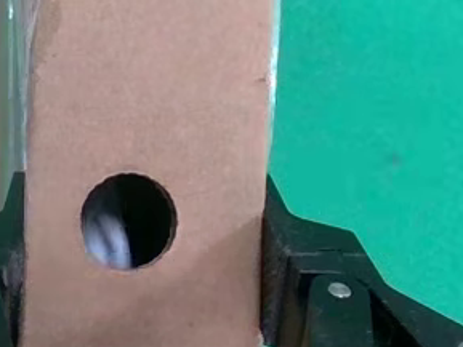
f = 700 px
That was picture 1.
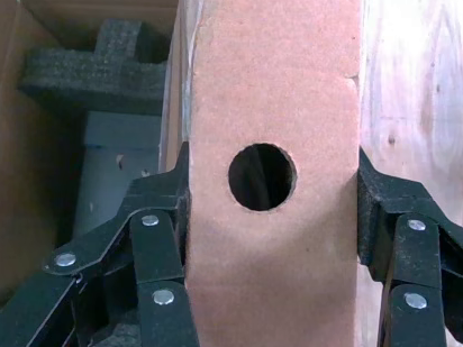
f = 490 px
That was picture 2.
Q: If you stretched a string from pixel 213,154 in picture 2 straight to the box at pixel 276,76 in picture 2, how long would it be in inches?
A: 1 inch
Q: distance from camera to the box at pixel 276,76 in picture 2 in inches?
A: 5 inches
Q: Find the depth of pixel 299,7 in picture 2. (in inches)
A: 6 inches
